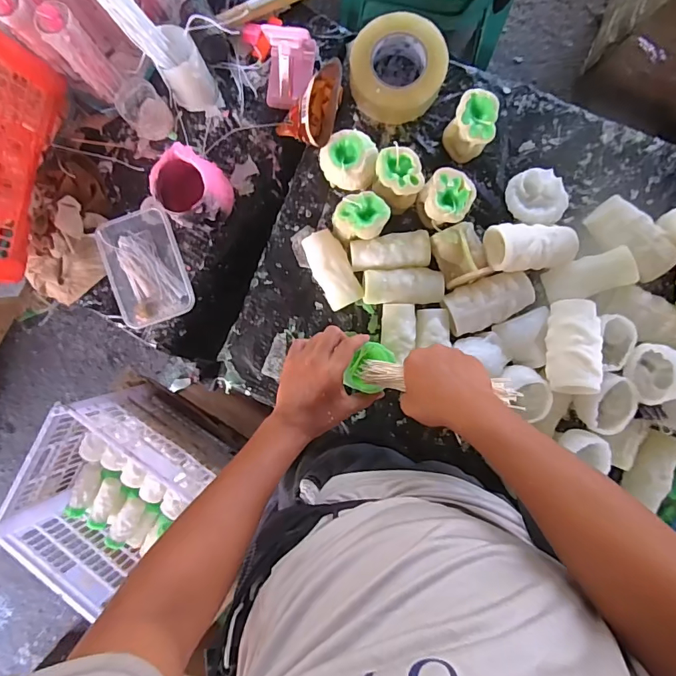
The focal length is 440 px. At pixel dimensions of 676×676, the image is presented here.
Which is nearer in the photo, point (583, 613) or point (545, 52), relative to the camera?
point (583, 613)

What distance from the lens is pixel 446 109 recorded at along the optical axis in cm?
65.2

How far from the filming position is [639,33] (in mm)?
1053

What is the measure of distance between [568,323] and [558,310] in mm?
31

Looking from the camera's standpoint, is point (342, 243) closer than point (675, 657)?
No

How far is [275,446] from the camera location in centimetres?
50.3

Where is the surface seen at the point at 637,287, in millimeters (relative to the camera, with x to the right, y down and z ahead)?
(407, -71, 617)

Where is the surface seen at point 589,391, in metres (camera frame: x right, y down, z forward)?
(0.318, 0.067, 0.574)

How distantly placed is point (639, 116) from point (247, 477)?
54.37 inches

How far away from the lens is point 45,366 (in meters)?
1.34

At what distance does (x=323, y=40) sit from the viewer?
2.136 feet

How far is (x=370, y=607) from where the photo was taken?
326 mm

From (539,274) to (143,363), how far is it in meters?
1.14

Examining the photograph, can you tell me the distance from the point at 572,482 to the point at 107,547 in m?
0.87

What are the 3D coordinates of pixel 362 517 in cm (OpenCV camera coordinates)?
(2.2, 16.9, 42.5)

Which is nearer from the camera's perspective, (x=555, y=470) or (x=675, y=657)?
(x=675, y=657)

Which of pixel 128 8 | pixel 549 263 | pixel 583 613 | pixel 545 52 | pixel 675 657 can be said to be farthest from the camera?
pixel 545 52

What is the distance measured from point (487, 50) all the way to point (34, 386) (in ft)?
5.18

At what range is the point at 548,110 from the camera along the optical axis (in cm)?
64.5

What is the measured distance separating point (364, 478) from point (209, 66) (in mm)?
634

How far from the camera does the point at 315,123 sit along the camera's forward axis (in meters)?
0.63

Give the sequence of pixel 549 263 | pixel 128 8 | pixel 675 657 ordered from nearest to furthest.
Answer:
pixel 675 657
pixel 128 8
pixel 549 263

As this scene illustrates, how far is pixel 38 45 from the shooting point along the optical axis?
563 mm
